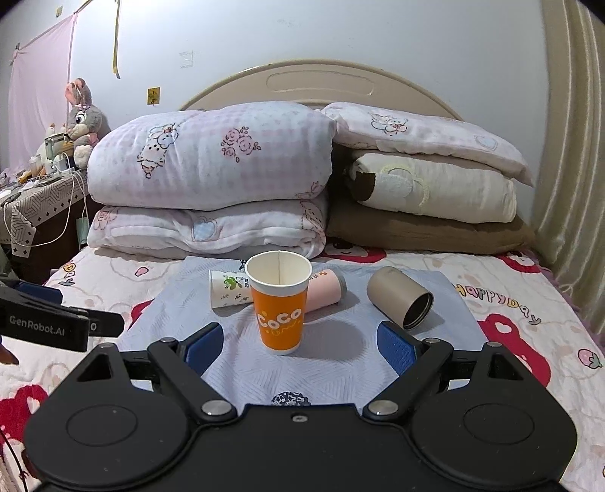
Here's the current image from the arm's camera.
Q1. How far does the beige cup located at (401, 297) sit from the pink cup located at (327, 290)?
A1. Approximately 12.5 centimetres

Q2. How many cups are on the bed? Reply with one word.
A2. Four

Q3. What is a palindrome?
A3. A palindrome is a word or phrase that reads the same forwards and backwards.

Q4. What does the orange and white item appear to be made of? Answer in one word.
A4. Paper

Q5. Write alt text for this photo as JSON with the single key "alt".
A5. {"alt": "A black gripper facing a bed with cups on a blue cloth and folded bedding stacked behind them"}

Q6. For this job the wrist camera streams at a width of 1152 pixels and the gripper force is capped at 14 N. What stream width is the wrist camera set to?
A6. 1152 pixels

